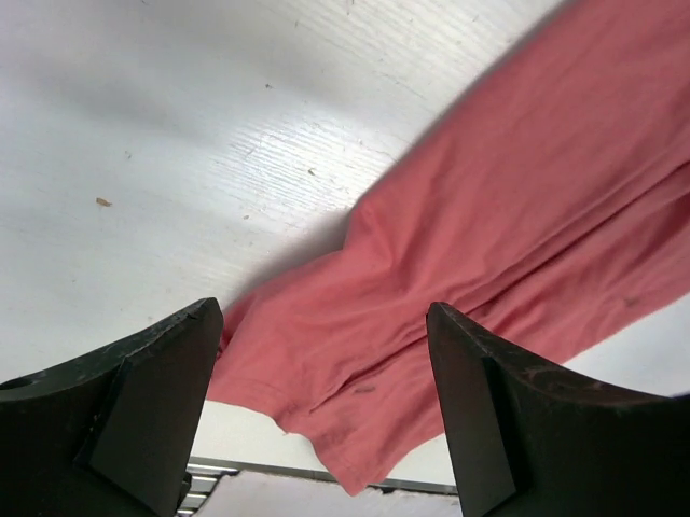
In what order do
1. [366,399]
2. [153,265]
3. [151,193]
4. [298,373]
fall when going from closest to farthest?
[151,193], [153,265], [298,373], [366,399]

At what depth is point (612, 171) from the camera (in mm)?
245

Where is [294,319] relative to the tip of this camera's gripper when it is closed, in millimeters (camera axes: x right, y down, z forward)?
(-21, 19, 121)

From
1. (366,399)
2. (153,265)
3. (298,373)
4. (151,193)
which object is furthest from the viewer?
(366,399)

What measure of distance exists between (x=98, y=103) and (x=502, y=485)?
0.21m

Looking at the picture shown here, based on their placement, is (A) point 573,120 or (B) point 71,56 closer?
(B) point 71,56

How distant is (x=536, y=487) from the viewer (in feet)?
0.23

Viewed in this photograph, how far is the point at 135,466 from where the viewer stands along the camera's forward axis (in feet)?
0.30

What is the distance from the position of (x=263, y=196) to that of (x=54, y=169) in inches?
3.92

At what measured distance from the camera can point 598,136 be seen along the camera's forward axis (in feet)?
0.76

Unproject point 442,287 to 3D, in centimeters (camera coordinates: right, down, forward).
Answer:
(6.8, 1.6, 27.4)

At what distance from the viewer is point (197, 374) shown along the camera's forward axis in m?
0.13

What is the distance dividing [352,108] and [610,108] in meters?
0.14

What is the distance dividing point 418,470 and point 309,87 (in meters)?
0.38

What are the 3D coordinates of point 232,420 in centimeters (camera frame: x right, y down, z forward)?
(-8.2, 12.4, 33.0)

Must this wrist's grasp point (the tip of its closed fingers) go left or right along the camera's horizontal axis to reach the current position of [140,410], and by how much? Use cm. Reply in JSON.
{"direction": "left", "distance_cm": 3.8}

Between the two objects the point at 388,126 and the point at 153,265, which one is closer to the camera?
the point at 388,126

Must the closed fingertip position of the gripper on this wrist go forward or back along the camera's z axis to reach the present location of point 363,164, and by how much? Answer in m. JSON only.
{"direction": "forward", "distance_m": 0.075}

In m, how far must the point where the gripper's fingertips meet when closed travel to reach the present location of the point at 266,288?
0.10

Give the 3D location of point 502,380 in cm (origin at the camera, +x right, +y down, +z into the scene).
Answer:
(3.2, 2.3, 8.2)

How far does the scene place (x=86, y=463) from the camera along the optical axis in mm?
73

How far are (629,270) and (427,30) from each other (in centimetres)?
22.2

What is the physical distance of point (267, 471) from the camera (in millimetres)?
380

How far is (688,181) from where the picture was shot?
0.834 feet

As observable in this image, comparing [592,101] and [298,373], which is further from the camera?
[298,373]

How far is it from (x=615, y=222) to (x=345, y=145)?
181 mm

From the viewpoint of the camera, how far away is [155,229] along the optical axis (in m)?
0.23
